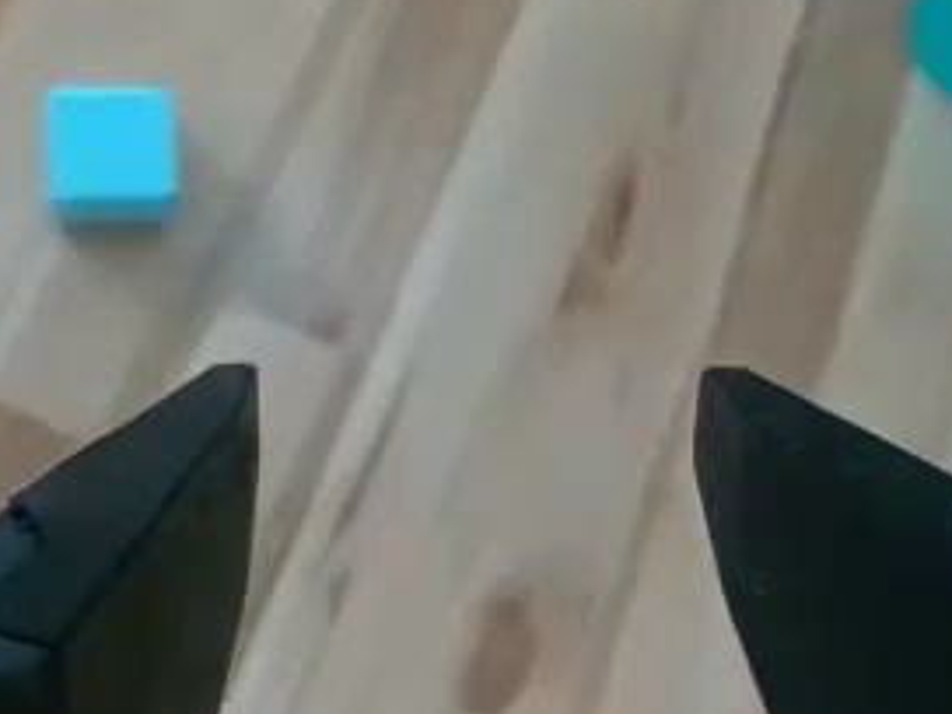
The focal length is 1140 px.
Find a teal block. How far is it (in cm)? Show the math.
Position in the image: (110, 152)
Edges: (115, 85), (115, 229)
Size in the image = 229 - 85 = 144 px
Real size ≈ 3.6 cm
Depth = focal length × real size / size in the image = 1140 × 3.6 / 144 = 28.5 cm
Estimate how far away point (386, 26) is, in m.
0.338
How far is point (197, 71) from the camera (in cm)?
32.0
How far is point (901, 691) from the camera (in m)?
0.075
